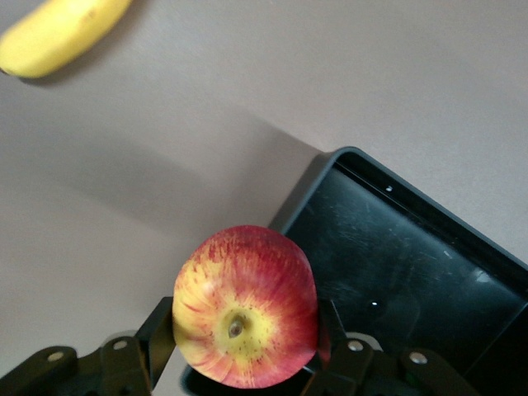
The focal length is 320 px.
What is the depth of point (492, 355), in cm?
36.7
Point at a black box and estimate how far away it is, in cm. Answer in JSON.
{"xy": [412, 272], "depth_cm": 35.3}
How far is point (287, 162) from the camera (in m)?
0.33
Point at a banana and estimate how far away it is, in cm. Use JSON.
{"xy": [58, 34], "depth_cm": 26.5}
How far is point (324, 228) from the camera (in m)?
0.34
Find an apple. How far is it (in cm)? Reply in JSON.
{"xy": [247, 307], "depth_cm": 13.4}
